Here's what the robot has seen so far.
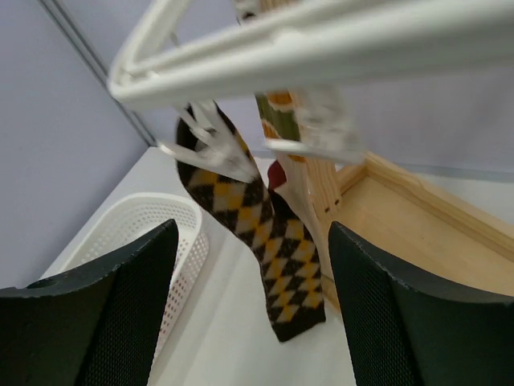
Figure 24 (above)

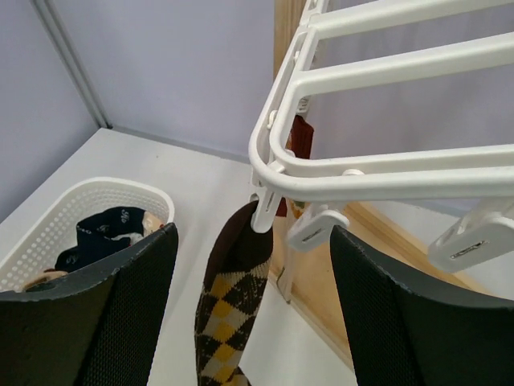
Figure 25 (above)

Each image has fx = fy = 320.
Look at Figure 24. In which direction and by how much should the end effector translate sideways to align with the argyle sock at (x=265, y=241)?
0.9 centimeters to the right or so.

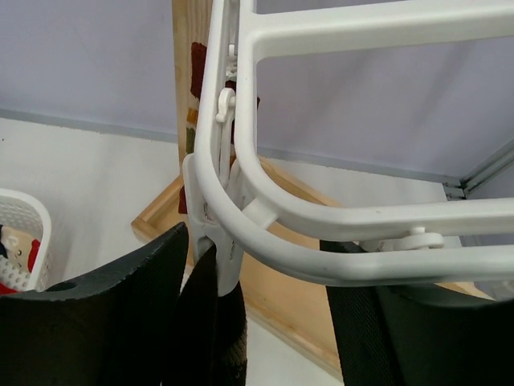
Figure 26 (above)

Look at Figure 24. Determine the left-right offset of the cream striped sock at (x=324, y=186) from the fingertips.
Close to 10.3 centimeters to the right.

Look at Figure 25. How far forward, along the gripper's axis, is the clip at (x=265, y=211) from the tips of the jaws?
I'd say 2.7 centimeters.

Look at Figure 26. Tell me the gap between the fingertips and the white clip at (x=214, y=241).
Something like 1.8 centimeters.

